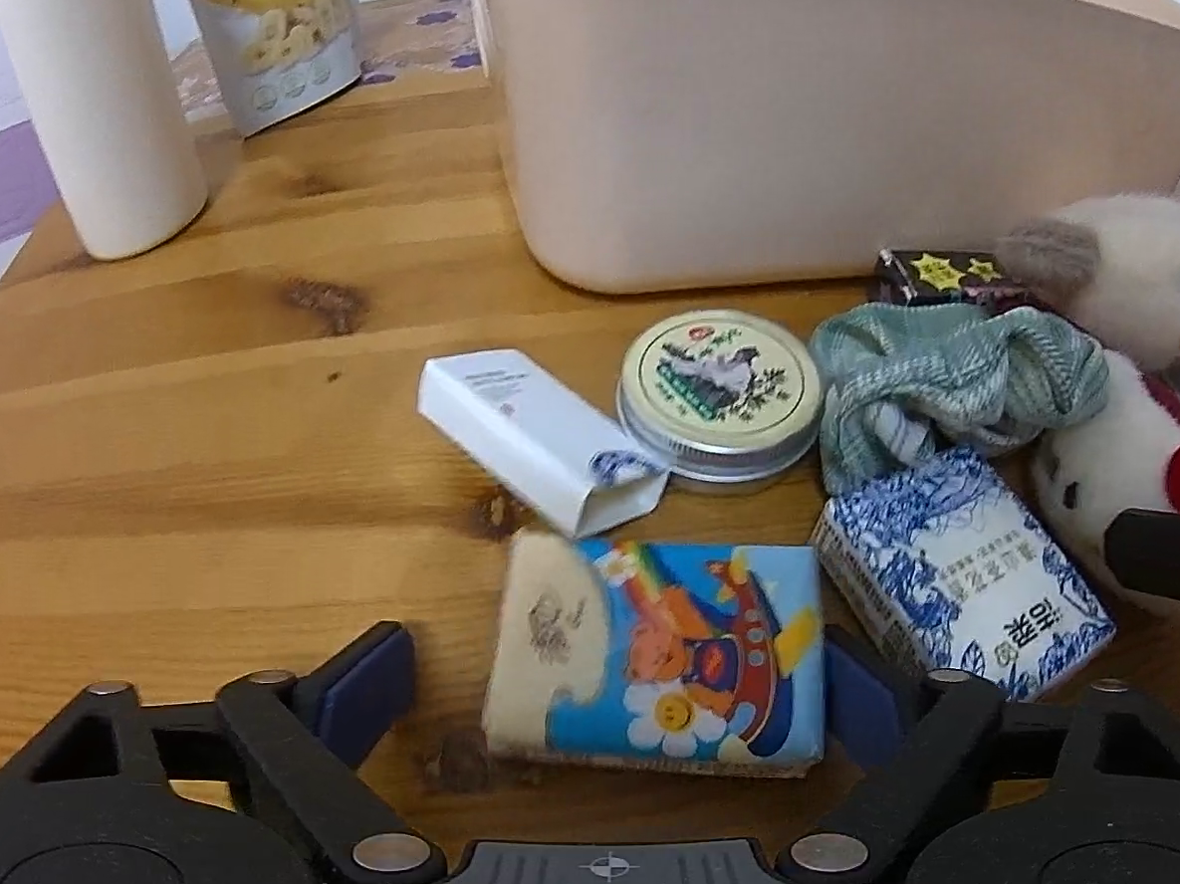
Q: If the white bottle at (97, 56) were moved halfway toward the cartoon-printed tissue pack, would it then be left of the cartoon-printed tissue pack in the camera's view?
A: yes
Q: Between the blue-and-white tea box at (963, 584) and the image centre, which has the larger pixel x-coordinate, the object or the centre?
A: the object
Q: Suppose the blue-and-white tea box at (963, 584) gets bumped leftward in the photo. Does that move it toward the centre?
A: yes
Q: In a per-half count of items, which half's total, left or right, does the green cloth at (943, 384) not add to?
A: left
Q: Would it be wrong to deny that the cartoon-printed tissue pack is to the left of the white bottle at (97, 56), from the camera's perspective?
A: no
